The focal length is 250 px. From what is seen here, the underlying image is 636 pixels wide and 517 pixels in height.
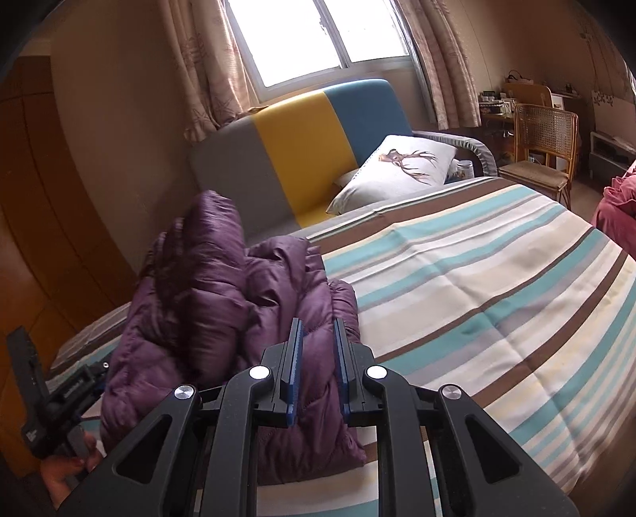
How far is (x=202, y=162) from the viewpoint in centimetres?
103.0

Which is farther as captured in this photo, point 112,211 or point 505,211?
point 112,211

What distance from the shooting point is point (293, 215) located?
1159mm

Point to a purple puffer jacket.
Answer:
(223, 310)

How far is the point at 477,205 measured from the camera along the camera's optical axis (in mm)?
382

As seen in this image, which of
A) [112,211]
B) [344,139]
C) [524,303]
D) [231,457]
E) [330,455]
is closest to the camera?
[231,457]

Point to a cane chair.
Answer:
(545, 147)

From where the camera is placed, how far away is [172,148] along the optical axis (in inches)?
46.11

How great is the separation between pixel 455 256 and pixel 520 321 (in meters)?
0.136

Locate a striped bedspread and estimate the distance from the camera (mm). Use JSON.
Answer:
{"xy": [497, 302], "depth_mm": 217}

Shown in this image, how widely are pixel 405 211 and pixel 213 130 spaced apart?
1.157m

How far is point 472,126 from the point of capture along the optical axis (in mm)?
1136

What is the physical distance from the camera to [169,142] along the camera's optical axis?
115.0cm

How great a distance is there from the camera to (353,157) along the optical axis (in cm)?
111.5

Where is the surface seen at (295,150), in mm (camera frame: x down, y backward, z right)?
(-544, -1064, -107)

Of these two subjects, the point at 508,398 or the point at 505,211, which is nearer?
the point at 508,398

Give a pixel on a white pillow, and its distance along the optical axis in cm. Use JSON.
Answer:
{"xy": [398, 167], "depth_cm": 76.1}

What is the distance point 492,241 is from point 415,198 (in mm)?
208

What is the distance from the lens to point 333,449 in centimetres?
13.6

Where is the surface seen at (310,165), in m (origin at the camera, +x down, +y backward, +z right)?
(-0.477, -1.099, -0.036)

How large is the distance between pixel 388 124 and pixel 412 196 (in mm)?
861
